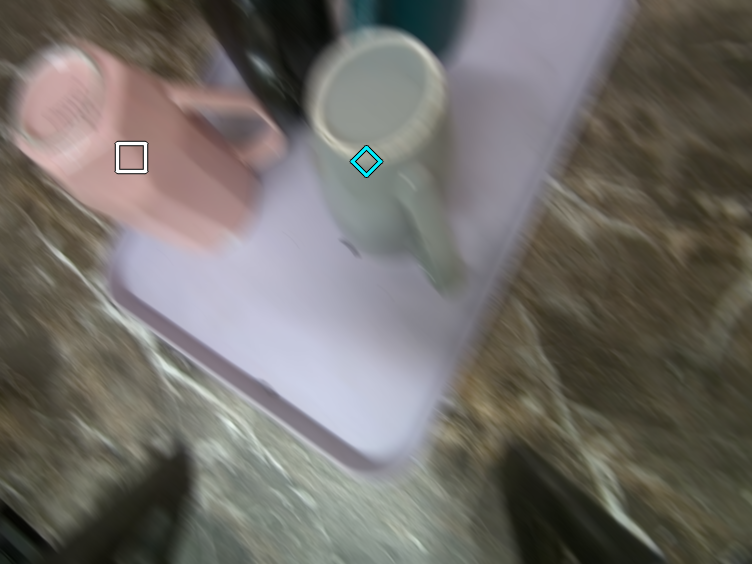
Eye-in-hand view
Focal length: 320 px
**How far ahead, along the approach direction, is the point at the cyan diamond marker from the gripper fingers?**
0.065 m.

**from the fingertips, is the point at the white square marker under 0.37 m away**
Yes.

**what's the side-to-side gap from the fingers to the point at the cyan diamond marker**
Right 0.009 m.

